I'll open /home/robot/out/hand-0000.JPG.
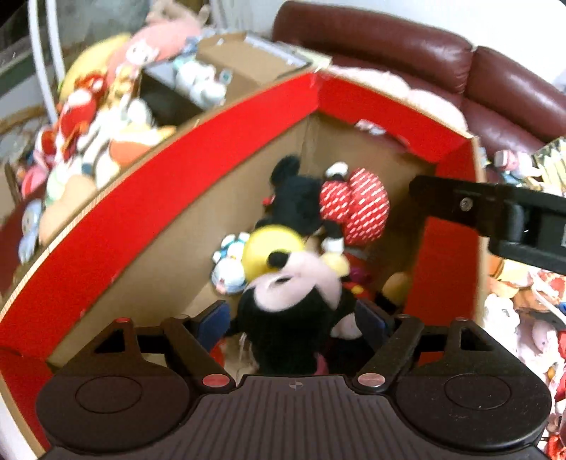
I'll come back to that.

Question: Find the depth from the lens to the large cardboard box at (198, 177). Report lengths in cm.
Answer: 24.9 centimeters.

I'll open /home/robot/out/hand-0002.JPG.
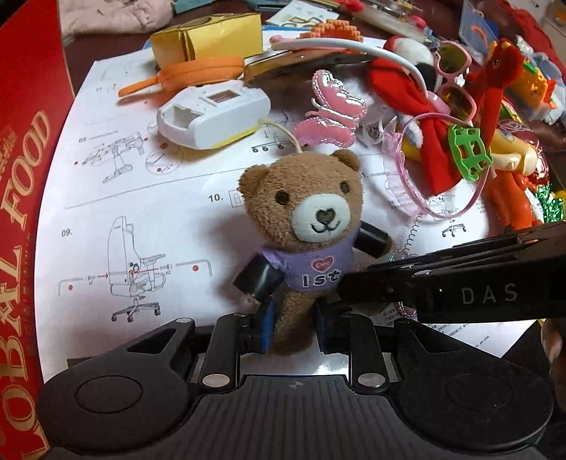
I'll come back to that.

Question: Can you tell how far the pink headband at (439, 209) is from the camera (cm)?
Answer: 24.6 centimeters.

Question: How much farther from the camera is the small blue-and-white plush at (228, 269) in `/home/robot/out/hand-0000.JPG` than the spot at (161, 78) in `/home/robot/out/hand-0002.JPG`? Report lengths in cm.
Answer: 14.9 centimeters.

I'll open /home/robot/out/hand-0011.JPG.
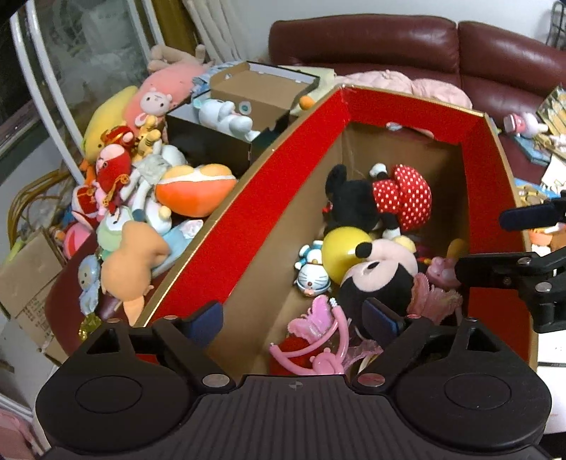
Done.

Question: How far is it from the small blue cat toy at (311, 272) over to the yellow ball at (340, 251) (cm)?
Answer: 5.3 centimeters.

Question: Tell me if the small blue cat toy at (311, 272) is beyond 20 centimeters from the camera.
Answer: Yes.

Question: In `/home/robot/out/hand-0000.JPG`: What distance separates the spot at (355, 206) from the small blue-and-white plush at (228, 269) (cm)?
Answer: 19.5 centimeters.

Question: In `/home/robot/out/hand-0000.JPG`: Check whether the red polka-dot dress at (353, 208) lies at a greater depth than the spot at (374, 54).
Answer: No.

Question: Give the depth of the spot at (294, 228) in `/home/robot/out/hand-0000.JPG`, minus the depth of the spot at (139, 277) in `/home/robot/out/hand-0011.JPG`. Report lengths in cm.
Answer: -10.1 centimeters.

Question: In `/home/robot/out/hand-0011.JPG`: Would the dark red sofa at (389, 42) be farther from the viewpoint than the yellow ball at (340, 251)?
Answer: Yes.

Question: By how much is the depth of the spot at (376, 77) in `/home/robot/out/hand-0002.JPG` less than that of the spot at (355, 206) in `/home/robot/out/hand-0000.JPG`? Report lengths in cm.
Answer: 18.0 centimeters.

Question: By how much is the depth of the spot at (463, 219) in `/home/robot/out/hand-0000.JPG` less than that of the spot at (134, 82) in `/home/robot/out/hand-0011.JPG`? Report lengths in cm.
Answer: 109.8 centimeters.

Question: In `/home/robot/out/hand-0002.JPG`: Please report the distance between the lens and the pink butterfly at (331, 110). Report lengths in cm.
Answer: 19.0 centimeters.

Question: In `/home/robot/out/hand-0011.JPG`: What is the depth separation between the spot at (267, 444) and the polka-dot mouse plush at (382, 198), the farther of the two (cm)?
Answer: 38.6 centimeters.

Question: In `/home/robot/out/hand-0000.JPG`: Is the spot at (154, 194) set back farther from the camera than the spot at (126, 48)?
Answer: No.

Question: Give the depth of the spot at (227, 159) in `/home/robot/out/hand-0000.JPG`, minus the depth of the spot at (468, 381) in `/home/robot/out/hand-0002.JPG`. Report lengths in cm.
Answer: 22.3 centimeters.

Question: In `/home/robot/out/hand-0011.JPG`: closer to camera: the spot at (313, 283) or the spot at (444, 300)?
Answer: The spot at (444, 300).

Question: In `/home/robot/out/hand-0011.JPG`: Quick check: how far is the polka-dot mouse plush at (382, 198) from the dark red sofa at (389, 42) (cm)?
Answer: 93.3 centimeters.

